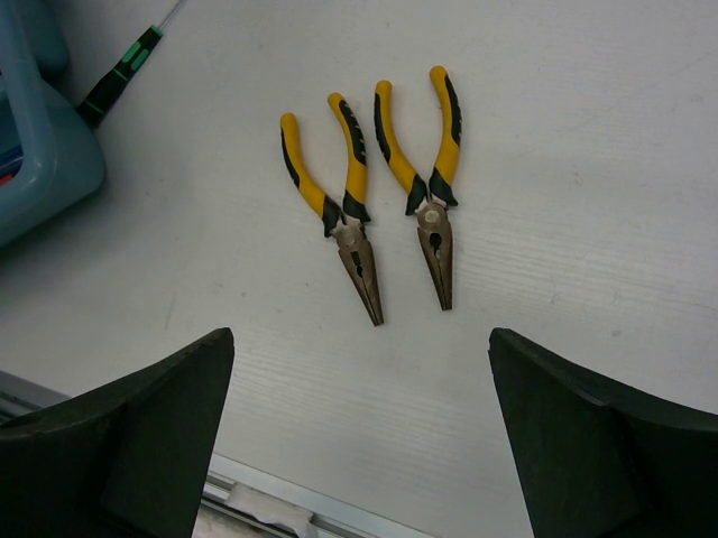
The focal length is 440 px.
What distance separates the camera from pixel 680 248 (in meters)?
0.255

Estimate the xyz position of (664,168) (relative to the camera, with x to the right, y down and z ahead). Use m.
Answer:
(0.180, -0.062, 0.262)

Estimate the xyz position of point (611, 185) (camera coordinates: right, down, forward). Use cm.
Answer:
(15.2, -5.3, 26.8)

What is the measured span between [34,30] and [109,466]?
0.415 metres

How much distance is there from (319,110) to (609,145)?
0.198 m

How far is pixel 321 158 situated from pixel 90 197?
208 millimetres

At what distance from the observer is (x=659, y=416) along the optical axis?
72mm

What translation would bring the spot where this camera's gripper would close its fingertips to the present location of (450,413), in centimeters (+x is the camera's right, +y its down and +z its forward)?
(5.6, 6.5, 12.7)

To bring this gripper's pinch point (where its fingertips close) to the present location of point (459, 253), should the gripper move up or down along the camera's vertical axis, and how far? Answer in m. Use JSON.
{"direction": "up", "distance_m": 0.035}

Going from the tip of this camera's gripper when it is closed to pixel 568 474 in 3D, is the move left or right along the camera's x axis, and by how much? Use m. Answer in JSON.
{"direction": "right", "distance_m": 0.045}

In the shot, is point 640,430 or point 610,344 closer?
point 640,430

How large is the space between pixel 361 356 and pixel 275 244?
0.102 meters

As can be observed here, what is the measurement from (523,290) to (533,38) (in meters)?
0.170

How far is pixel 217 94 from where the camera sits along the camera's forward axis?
13.79 inches

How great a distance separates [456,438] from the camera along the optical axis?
10.74 inches

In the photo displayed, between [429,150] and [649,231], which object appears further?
[429,150]

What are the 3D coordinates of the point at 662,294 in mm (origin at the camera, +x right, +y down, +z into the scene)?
(173, 13, 254)

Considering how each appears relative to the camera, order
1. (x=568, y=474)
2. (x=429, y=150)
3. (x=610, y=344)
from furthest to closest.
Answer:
(x=429, y=150) → (x=610, y=344) → (x=568, y=474)

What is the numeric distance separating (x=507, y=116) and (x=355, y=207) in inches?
4.63

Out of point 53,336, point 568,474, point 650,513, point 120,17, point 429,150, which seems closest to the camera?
point 650,513

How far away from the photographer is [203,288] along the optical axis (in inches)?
13.02

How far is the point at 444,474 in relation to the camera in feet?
0.892

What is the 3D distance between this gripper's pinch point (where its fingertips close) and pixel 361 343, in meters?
0.148

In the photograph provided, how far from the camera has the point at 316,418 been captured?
29.7 cm

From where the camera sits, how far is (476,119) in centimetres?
29.5

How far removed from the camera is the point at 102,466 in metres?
0.076

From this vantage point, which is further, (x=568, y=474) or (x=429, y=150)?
(x=429, y=150)
